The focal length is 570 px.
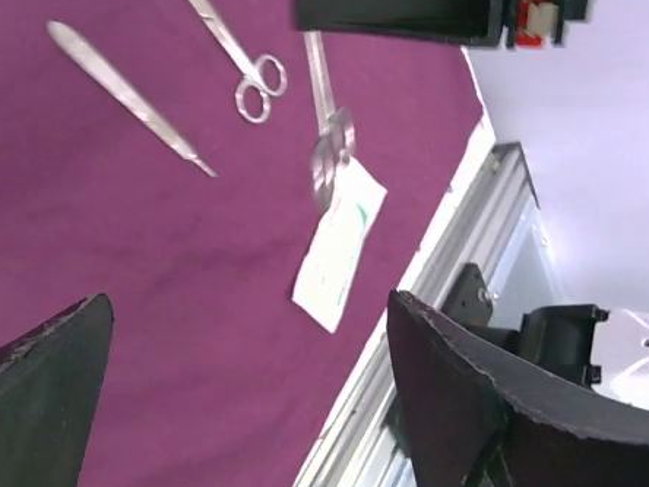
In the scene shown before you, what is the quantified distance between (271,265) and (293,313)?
3.9 centimetres

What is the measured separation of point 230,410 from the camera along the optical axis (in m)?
0.345

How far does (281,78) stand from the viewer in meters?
0.380

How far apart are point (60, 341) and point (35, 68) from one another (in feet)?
0.625

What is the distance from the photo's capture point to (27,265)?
248 mm

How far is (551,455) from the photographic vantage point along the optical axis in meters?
0.067

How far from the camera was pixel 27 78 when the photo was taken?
0.247 m

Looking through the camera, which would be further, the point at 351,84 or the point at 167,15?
the point at 351,84

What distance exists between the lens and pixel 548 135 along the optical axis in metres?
0.674

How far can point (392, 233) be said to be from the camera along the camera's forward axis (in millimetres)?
487

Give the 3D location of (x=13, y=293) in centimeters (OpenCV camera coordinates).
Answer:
(-13.8, 2.2, 24.4)

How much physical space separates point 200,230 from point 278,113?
0.103m

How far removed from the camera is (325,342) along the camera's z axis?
415 mm

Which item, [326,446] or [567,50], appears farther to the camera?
[567,50]

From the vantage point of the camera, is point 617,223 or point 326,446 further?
point 617,223

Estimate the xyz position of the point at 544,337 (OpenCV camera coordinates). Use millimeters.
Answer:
(169, 72, 459)

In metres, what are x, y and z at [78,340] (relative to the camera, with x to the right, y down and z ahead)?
(-0.053, 0.021, 0.120)

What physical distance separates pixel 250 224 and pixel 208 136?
0.062 m

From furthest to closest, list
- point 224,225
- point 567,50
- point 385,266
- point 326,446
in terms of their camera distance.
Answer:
point 567,50
point 385,266
point 326,446
point 224,225

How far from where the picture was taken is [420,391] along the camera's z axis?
12.2 centimetres

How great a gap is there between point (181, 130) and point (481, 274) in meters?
0.392

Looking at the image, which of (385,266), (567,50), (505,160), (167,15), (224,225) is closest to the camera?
(167,15)

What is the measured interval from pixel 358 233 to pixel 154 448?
21.8cm
